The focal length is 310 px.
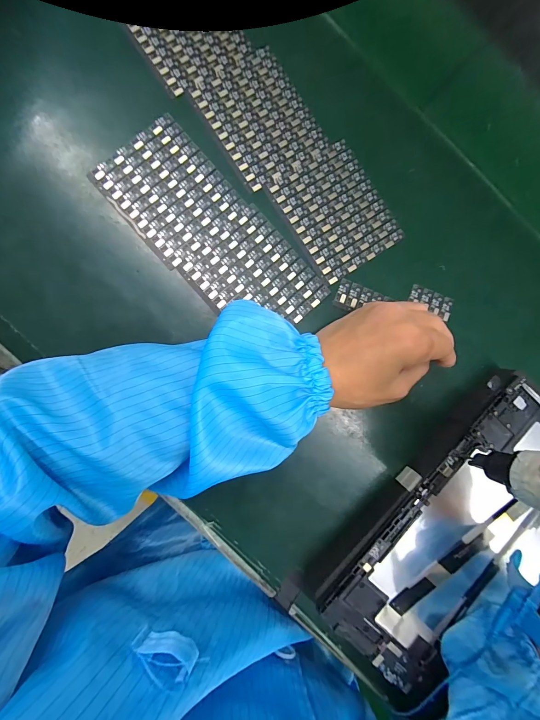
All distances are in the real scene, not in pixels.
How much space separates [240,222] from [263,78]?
0.418 feet

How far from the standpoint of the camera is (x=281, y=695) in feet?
0.68

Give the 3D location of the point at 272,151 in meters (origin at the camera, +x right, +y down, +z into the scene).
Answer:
(0.002, -0.179, 0.262)

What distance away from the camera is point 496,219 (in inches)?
11.09

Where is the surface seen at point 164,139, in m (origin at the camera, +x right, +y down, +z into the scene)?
(-0.087, -0.183, 0.253)

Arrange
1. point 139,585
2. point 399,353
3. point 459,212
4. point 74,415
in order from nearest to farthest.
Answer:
point 74,415 → point 399,353 → point 139,585 → point 459,212

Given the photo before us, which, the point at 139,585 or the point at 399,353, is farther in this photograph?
the point at 139,585

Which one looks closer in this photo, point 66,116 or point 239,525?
point 239,525

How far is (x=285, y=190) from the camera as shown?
0.26 m

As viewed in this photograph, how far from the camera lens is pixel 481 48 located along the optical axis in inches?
11.30

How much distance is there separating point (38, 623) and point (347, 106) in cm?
41.3

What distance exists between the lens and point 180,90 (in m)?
0.26

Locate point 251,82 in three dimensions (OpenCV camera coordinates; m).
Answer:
(-0.016, -0.237, 0.262)

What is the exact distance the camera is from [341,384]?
8.33 inches

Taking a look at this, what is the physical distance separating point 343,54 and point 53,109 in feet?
0.92

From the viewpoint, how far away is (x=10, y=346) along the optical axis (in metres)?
0.24

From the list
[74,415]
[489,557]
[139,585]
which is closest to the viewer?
[74,415]

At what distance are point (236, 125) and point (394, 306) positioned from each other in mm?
205

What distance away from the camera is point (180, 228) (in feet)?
0.83

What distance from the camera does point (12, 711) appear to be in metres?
0.11

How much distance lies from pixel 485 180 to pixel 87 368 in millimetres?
366

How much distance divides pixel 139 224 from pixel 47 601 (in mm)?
251
